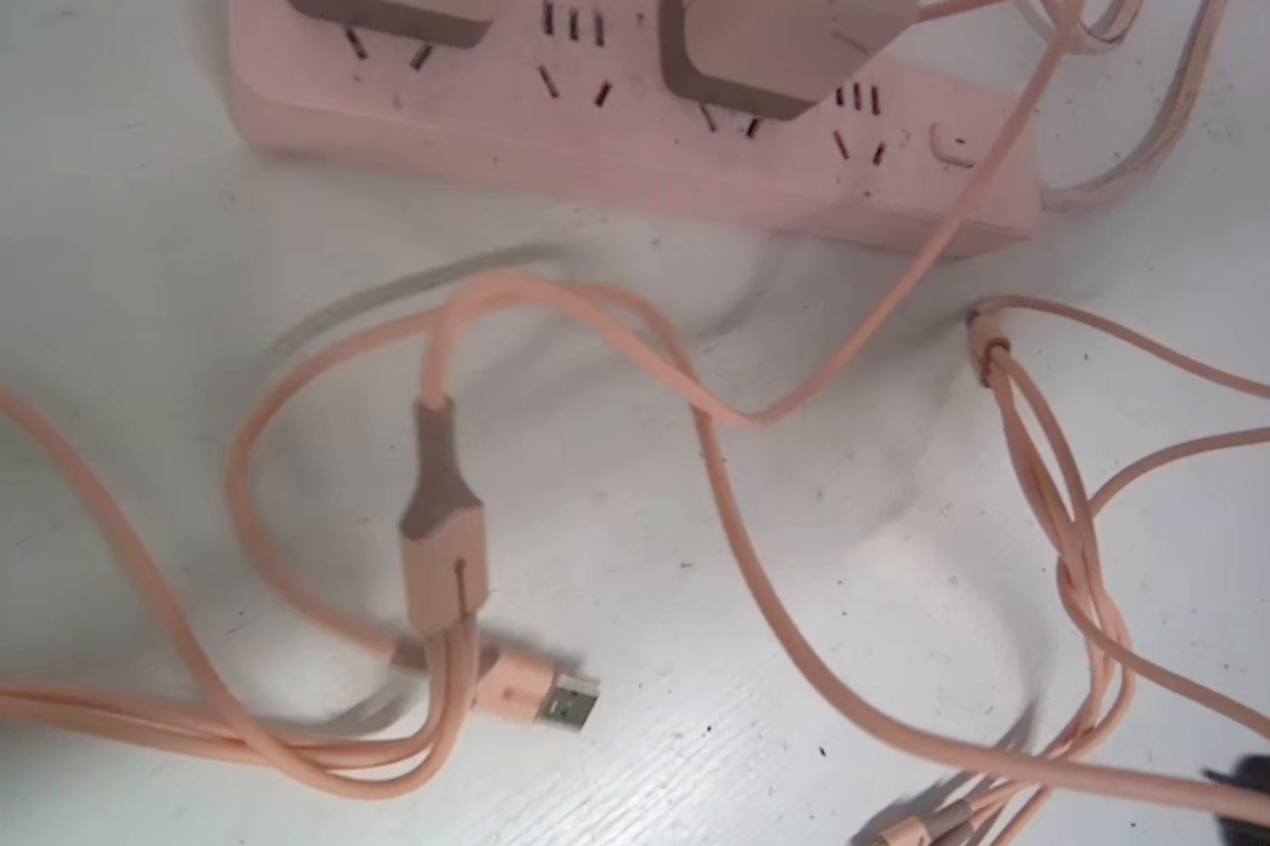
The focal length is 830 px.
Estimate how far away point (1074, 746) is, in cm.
27.9
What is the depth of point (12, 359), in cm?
16.1
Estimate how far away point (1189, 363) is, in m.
0.331
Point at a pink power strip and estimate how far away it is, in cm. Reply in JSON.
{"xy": [546, 112], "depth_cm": 18.6}
